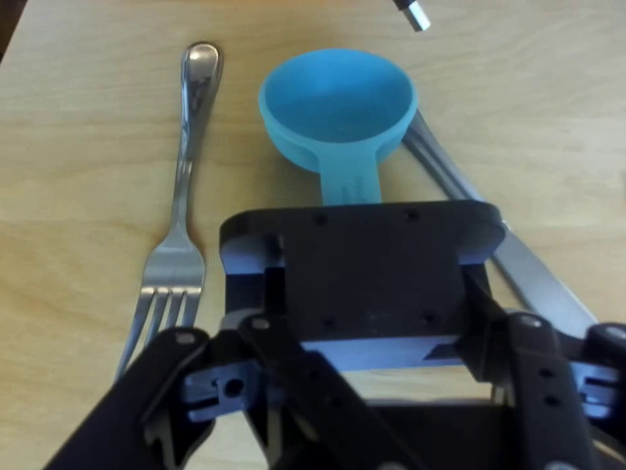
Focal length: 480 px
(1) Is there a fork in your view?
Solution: Yes, there is.
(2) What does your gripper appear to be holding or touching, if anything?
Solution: The handle of the blue scoop, it seems
(3) Checking: how far is the spot at pixel (404, 372) from my camera right now? Give it in millimeters. No need to be exact. Number only.
Solution: 192
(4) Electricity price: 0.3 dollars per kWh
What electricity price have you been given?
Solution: 0.3 dollars per kWh
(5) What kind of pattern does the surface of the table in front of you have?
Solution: Light wood grain
